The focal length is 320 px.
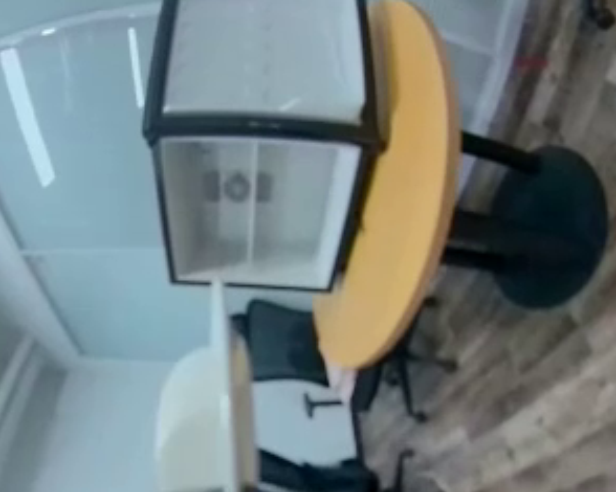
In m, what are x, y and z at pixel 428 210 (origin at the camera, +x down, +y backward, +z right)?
(-0.058, -0.505, 0.185)

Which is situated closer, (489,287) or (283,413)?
(489,287)

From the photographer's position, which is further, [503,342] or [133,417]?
[133,417]

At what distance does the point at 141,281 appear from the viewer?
1.668 metres

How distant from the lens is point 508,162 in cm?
106.8

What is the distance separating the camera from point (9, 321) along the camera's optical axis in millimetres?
1696

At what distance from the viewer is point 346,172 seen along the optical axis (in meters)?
0.750

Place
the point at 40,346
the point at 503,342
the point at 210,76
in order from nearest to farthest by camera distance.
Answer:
1. the point at 210,76
2. the point at 503,342
3. the point at 40,346

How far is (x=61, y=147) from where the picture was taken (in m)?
1.178

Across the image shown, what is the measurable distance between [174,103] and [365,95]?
364 millimetres

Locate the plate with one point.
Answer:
(233, 375)

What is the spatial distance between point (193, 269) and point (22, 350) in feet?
7.072

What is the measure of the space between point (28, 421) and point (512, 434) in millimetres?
3134

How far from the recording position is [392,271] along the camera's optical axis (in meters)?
0.597

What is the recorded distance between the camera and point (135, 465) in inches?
61.82

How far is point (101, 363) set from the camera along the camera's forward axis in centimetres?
210.3

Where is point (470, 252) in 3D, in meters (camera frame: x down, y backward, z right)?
(0.002, -1.211, 0.618)

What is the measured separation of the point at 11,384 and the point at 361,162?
256.8 centimetres
